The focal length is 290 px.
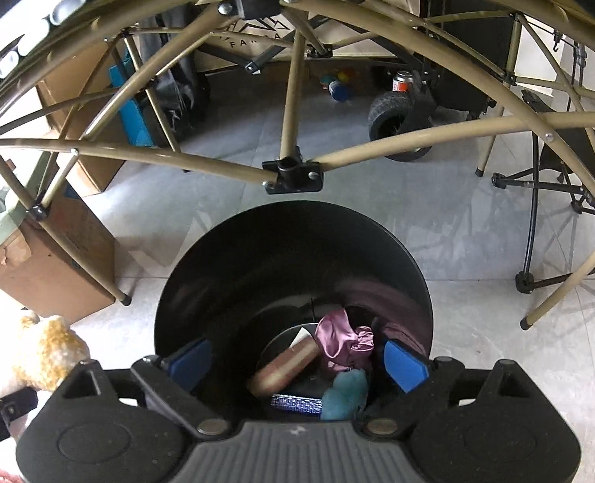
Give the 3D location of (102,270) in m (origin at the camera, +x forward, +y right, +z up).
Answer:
(0.555, -0.449, -0.055)

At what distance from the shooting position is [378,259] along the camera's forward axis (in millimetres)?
269

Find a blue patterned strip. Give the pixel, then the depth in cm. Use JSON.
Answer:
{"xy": [295, 403], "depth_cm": 34.8}

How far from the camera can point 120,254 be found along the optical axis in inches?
25.53

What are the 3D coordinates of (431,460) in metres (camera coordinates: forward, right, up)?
(0.038, 0.026, -0.040)

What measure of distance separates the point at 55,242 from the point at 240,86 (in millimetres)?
1037

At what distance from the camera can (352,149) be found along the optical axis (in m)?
0.223

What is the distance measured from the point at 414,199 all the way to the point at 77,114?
981mm

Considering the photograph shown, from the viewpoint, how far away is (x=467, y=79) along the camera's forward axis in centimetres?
13.7

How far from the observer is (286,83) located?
1.099m

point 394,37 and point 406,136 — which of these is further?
point 406,136

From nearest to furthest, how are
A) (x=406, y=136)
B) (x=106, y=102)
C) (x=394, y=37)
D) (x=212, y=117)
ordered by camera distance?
1. (x=394, y=37)
2. (x=406, y=136)
3. (x=106, y=102)
4. (x=212, y=117)

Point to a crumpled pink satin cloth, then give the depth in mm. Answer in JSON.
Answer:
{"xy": [343, 341], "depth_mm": 368}

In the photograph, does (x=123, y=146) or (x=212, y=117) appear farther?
(x=212, y=117)

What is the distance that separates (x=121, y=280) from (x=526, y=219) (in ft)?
3.317

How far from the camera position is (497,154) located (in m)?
0.712

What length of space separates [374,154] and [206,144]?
30.97 inches

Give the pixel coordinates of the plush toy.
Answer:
[44, 359]

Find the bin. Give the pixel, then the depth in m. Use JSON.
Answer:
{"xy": [220, 273], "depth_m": 0.290}

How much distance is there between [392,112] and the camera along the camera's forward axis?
612 millimetres

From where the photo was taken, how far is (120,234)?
0.693 m

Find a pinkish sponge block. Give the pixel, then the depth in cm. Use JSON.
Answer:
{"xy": [284, 368], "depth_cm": 36.1}
